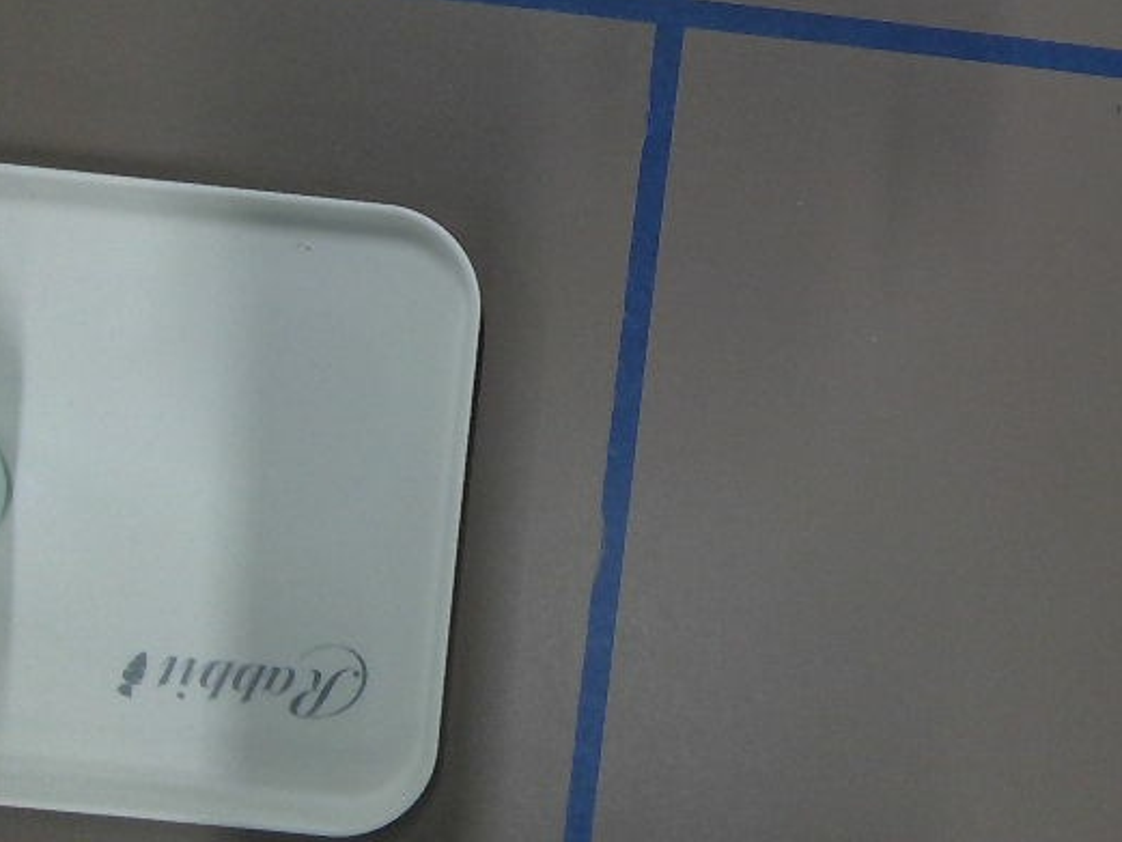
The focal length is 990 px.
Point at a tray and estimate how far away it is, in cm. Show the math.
Pixel: (233, 373)
Endpoints: (12, 485), (458, 527)
Size in pixels = sqrt((458 - 12)^2 + (527 - 485)^2) = 448 px
Real size: about 15.9 cm
Distance = focal length * real size / size in pixels = 990 * 15.9 / 448 = 35.1 cm
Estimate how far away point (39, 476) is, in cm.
35.3
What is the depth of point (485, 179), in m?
0.355
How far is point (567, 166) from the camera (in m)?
0.356
